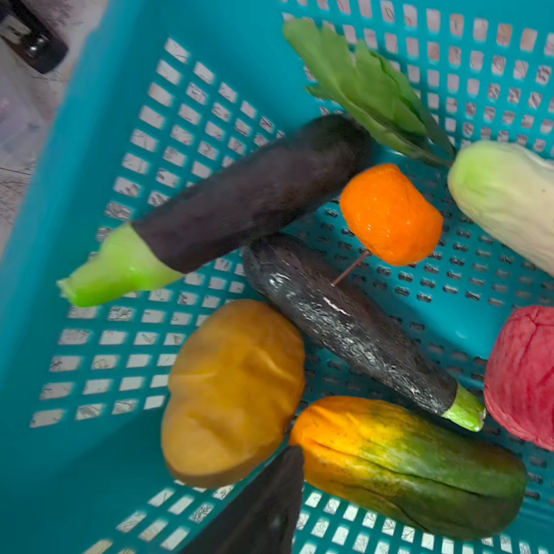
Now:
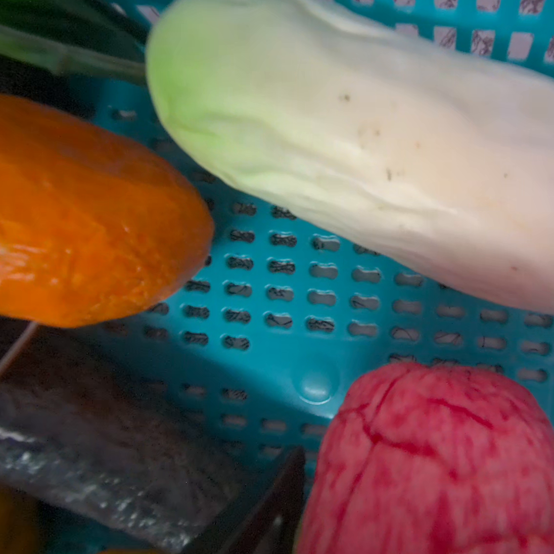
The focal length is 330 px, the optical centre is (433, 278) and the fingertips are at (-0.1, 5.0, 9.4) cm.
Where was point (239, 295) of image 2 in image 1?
[431, 272]
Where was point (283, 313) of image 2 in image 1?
[453, 287]
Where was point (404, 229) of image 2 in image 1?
[553, 245]
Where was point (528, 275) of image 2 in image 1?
out of view
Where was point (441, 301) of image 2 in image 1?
[541, 295]
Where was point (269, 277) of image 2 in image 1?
[449, 266]
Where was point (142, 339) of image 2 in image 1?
[372, 287]
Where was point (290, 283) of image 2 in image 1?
[460, 272]
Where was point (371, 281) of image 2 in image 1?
[503, 278]
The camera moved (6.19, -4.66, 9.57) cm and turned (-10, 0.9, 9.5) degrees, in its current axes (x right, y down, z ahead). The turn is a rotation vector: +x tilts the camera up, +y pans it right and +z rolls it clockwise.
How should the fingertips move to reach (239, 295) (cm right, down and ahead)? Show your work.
Same point in image 1: (431, 272)
Lens distortion: small
With the camera's turn undone = (431, 272) rotated by (10, -0.9, -9.5) degrees = (420, 215)
Shift in x = 420 - 239 = 181 px
Pixels from centre = 420 - 433 = -13 px
Depth = (focal length · move right - pixels from centre · move ahead) / shift = (330 · 6.19 - (-13) · 9.57) / 181 = (2042.7 - (-124.41)) / 181 = 2167.11 / 181 = 12.0 cm
Right of the camera = (x - centre x) · depth / focal length = (239 - 433) · 12.0 / 330 = -7.1 cm
Down from the camera = (y - centre y) · depth / focal length = (295 - 278) · 12.0 / 330 = 0.6 cm
Offset = (right, down, depth) - fingertips = (-7.1, 0.6, 12.0) - (-0.1, 5.0, 9.4) = (-7.0, -4.4, 2.6) cm
Between the fingers? no
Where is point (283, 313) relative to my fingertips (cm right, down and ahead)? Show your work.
Same point in image 1: (453, 287)
Lens distortion: small
With the camera's turn undone = (453, 287) rotated by (10, -0.9, -9.5) degrees = (444, 226)
Shift in x = 444 - 283 = 161 px
Pixels from centre = 444 - 433 = 11 px
Depth = (focal length · move right - pixels from centre · move ahead) / shift = (330 · 6.19 - 11 · 9.57) / 161 = (2042.7 - 105.27) / 161 = 1937.43 / 161 = 12.0 cm
Right of the camera = (x - centre x) · depth / focal length = (283 - 433) · 12.0 / 330 = -5.5 cm
Down from the camera = (y - centre y) · depth / focal length = (313 - 278) · 12.0 / 330 = 1.3 cm
Offset = (right, down, depth) - fingertips = (-5.5, 1.3, 12.0) - (-0.1, 5.0, 9.4) = (-5.4, -3.7, 2.6) cm
Between the fingers? no
